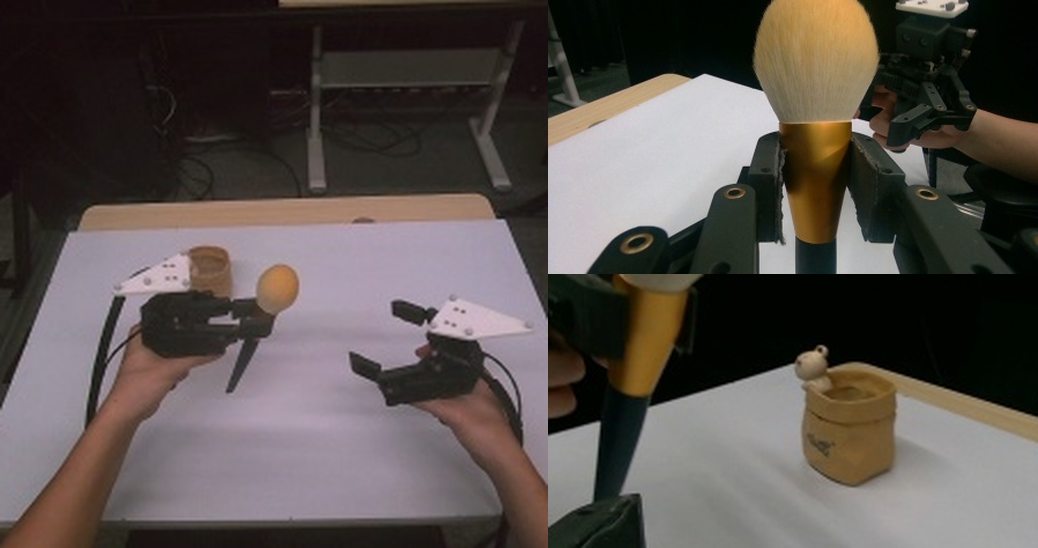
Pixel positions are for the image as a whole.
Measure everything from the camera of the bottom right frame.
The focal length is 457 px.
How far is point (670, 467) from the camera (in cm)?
43.0
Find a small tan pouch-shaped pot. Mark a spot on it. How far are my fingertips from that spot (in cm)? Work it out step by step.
Where the fingertips would meet: at (857, 501), depth ≈ 11.2 cm
Small tan pouch-shaped pot: at (850, 429), depth ≈ 35.9 cm
Forward = object depth - fingertip depth = 35.9 - 11.2 = 24.7 cm
Right of the fingertips ≈ 1.4 cm
Down from the fingertips ≈ -4.2 cm
Total distance = √(forward² + right² + down²) = √(24.7² + 1.4² + (-4.2)²) = 25.1 cm
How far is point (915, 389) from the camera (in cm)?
60.6
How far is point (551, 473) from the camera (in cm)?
43.2
